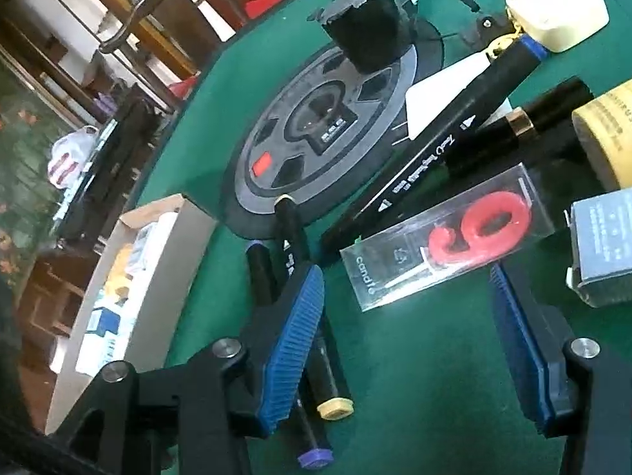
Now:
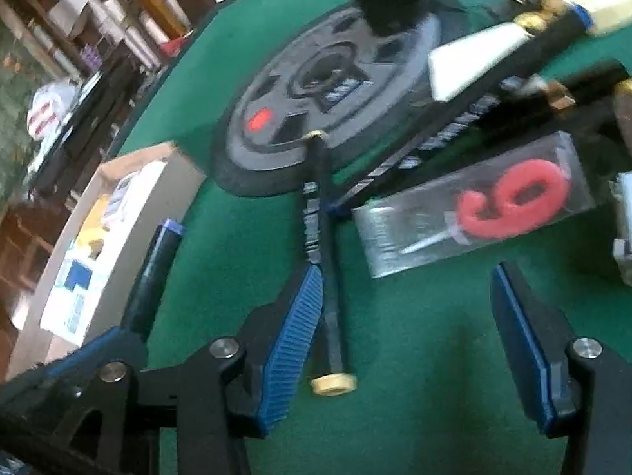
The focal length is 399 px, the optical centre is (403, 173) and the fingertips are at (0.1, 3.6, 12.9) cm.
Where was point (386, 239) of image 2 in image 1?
[371, 275]
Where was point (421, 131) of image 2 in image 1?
[394, 173]
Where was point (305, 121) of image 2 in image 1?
[302, 163]
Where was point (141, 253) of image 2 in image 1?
[163, 299]
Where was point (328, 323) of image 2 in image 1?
[325, 355]
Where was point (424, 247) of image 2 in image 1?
[405, 280]
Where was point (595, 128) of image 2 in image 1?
[558, 153]
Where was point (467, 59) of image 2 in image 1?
[434, 97]
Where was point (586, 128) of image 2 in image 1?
[550, 153]
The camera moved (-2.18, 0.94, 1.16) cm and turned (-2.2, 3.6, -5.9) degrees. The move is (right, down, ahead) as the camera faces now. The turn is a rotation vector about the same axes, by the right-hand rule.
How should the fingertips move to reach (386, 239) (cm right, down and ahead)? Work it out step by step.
Match in image 1: (371, 275)
Lens distortion: small
Without the rotation = (371, 275) rotated by (2.2, -3.6, 5.9) degrees = (336, 254)
Shift in x = 336 - 386 = -50 px
Pixels from centre = 336 - 403 = -67 px
Depth = (focal length * move right - pixels from centre * move ahead) / shift = (399 * (-2.18) - (-67) * 1.16) / (-50) = (-869.82 - (-77.72)) / (-50) = -792.1 / (-50) = 15.8 cm
Right of the camera = (x - centre x) * depth / focal length = (386 - 403) * 15.8 / 399 = -0.7 cm
Down from the camera = (y - centre y) * depth / focal length = (239 - 173) * 15.8 / 399 = 2.6 cm
From the fingertips = (right, down, depth) - fingertips = (-0.7, 2.6, 15.8) - (0.1, 3.6, 12.9) = (-0.8, -1.0, 2.9) cm
Between the fingers? no
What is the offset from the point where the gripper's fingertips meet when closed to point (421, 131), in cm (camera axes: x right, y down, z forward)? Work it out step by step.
Match in image 1: (394, 173)
Lens distortion: small
Without the rotation = (394, 173) rotated by (2.2, -3.6, 5.9) degrees = (370, 155)
Shift in x = 370 - 421 = -51 px
Pixels from centre = 370 - 403 = -33 px
Depth = (focal length * move right - pixels from centre * move ahead) / shift = (399 * (-2.18) - (-33) * 1.16) / (-51) = (-869.82 - (-38.28)) / (-51) = -831.54 / (-51) = 16.3 cm
Right of the camera = (x - centre x) * depth / focal length = (421 - 403) * 16.3 / 399 = 0.7 cm
Down from the camera = (y - centre y) * depth / focal length = (131 - 173) * 16.3 / 399 = -1.7 cm
From the fingertips = (right, down, depth) - fingertips = (0.7, -1.7, 16.3) - (0.1, 3.6, 12.9) = (0.6, -5.3, 3.4) cm
Between the fingers? no
